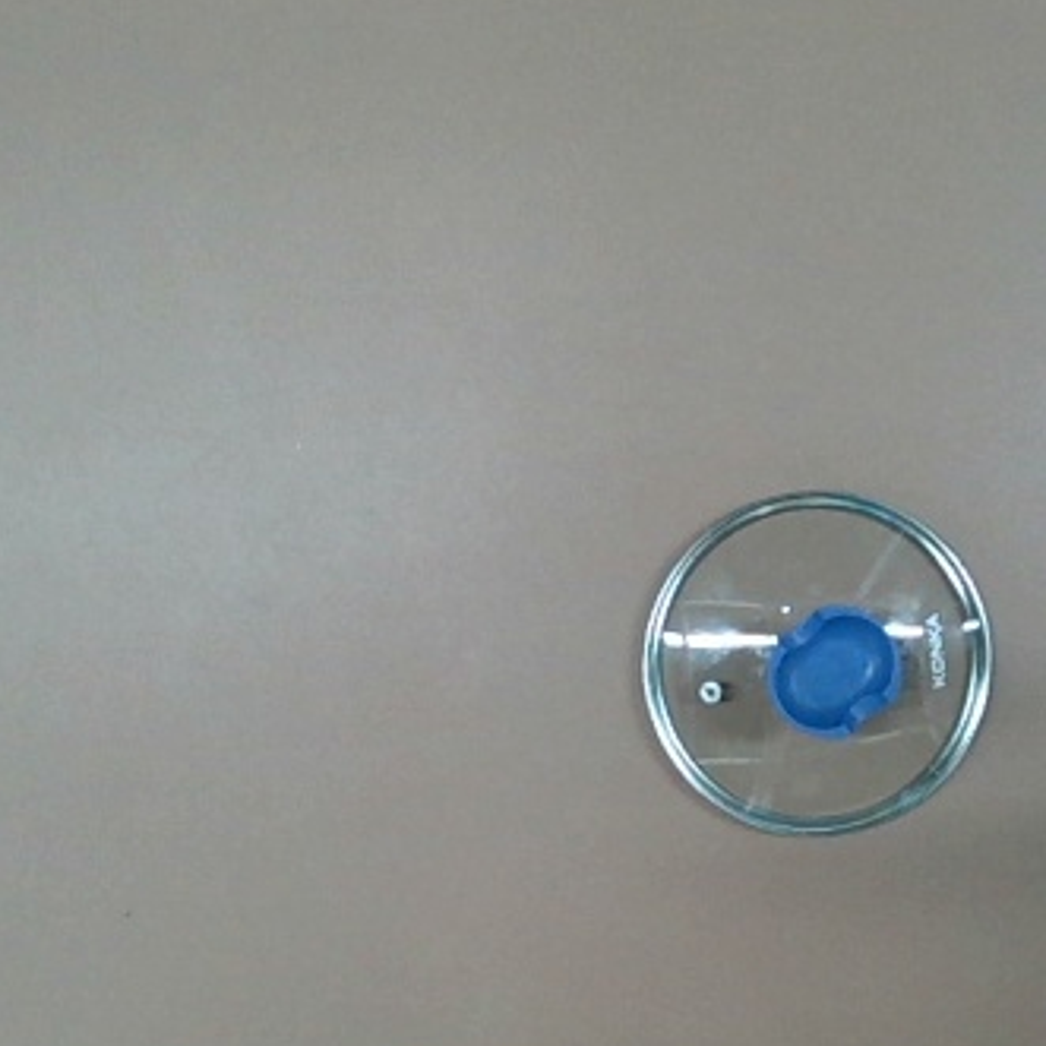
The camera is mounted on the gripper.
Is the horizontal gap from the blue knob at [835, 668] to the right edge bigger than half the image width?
No.
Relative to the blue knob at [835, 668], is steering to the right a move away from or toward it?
Toward.
